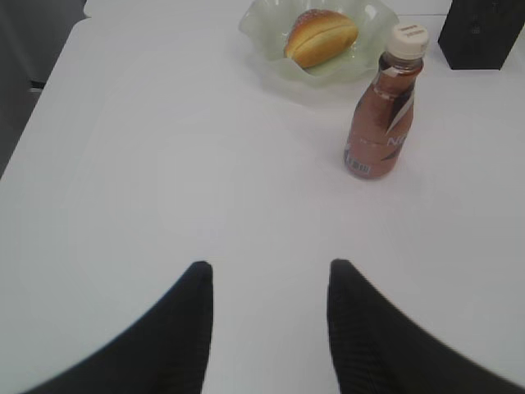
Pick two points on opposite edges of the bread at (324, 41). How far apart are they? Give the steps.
Real size ≈ 7.8 cm
Edge pixels: (293, 26), (343, 51)
Size in the image = √((343 − 293)² + (51 − 26)²) = 56 px
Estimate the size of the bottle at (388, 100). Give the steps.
Real size ≈ 15.7 cm
Edge pixels: (360, 176), (417, 25)
Size in the image = √((417 − 360)² + (176 − 25)²) = 161 px
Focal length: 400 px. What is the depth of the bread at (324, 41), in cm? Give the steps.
Depth = focal length × real size ÷ size in the image = 400 × 7.8 ÷ 56 = 55.7 cm
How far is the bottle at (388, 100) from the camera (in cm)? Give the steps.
Depth = focal length × real size ÷ size in the image = 400 × 15.7 ÷ 161 = 39.0 cm
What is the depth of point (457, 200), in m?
0.42
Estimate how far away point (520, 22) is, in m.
0.51
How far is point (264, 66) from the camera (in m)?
0.56
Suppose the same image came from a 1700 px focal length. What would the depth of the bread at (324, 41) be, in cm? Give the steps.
Depth = focal length × real size ÷ size in the image = 1700 × 7.8 ÷ 56 = 236.8 cm
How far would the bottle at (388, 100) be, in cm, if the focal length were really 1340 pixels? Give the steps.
Depth = focal length × real size ÷ size in the image = 1340 × 15.7 ÷ 161 = 130.7 cm
